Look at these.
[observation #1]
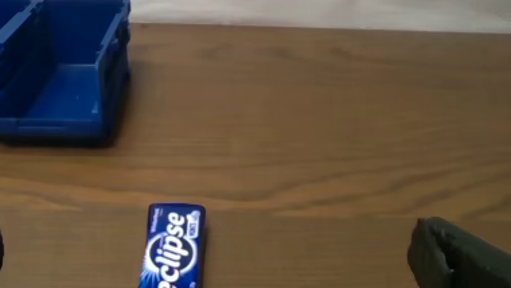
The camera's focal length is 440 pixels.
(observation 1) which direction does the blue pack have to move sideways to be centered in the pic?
Right.
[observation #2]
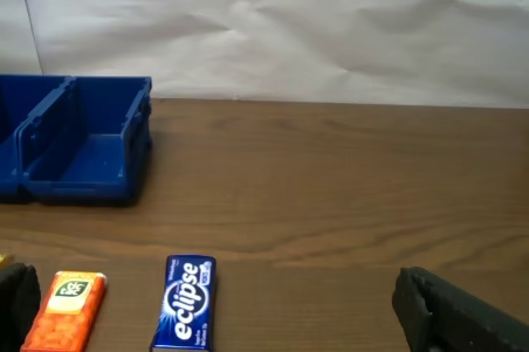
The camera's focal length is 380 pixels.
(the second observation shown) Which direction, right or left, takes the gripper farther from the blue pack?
Right.
